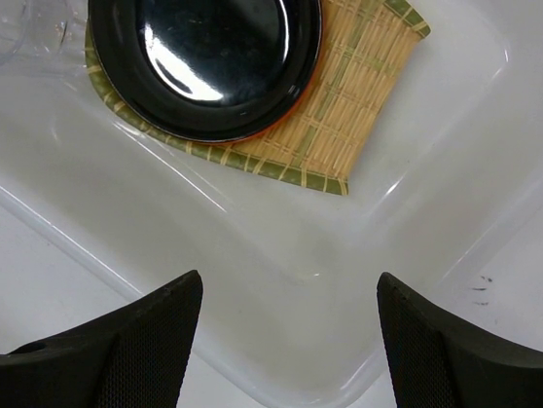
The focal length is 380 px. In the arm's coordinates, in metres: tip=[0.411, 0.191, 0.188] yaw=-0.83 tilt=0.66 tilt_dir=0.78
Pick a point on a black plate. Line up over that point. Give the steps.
Black plate: pixel (211, 70)
Where the gripper would land: (304, 211)
Gap right in the image ≈ -0.061 m
Gap up in the image ≈ 0.101 m
Image right, in the arm's axes = (cos(yaw), sin(yaw)) = (cos(-0.83), sin(-0.83)) = (0.675, -0.738)
Image up, in the arm's axes = (-sin(yaw), cos(yaw)) = (0.738, 0.675)
Move = gap right * image right + gap up * image up = -0.061 * (0.675, -0.738) + 0.101 * (0.738, 0.675) = (0.033, 0.113) m
New position = tip + move = (0.411, 0.191) + (0.033, 0.113) = (0.444, 0.304) m
Distance to move = sqrt(0.033^2 + 0.113^2) = 0.118 m
Already lined up (within 0.02 m)? 0.118 >= 0.02, so no
